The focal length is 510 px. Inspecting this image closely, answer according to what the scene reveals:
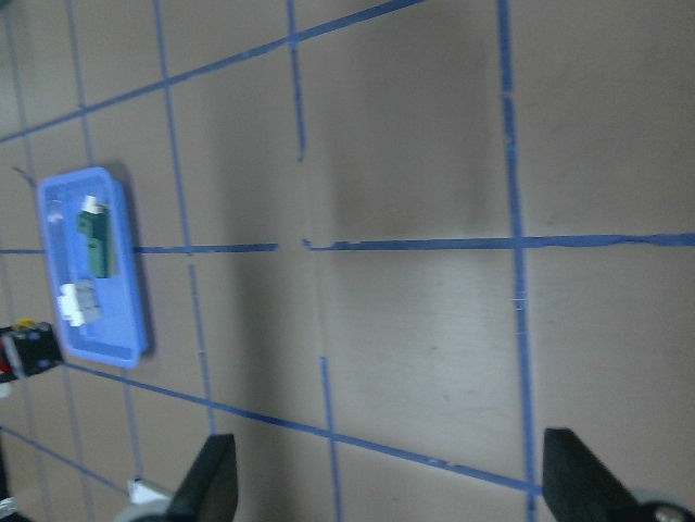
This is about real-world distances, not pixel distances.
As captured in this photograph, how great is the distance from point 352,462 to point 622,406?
32.0 centimetres

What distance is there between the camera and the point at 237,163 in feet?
2.167

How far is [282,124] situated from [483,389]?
37.6 centimetres

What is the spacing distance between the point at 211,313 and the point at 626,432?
21.24 inches

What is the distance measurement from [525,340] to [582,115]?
203 mm

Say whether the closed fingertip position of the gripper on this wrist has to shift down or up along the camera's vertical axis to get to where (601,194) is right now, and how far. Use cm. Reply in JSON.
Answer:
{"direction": "up", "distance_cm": 11.3}

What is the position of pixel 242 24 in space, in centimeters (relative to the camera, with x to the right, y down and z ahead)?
(-13.2, -29.1, 62.1)

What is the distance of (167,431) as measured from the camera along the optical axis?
0.855 metres

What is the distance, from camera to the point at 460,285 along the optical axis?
500 mm

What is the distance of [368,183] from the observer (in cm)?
54.5

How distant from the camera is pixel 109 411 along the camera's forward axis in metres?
0.968

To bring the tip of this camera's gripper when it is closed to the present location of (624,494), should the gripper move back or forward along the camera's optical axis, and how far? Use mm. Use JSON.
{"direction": "back", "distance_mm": 49}

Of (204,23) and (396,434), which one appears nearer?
(396,434)

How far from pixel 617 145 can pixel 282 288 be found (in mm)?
405

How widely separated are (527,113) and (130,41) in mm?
614

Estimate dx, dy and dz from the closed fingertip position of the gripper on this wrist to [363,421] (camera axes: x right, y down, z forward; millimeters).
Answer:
(4, 132, 437)

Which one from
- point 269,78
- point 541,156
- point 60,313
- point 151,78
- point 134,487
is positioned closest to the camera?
point 541,156

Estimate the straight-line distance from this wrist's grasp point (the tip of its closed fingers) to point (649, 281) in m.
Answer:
0.335

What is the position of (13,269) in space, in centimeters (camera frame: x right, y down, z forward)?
(-75.7, 1.8, 113.3)

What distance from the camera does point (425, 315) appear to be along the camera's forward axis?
528 millimetres

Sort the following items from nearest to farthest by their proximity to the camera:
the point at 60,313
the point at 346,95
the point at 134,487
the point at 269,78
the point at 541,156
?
the point at 541,156, the point at 346,95, the point at 269,78, the point at 134,487, the point at 60,313

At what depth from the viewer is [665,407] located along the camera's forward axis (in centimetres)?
40.9

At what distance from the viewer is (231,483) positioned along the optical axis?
0.139 meters

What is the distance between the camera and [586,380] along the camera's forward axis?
0.442 metres

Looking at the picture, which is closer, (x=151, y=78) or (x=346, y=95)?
(x=346, y=95)

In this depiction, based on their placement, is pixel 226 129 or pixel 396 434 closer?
pixel 396 434

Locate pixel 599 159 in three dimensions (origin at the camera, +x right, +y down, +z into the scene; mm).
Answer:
(204, -83, 412)
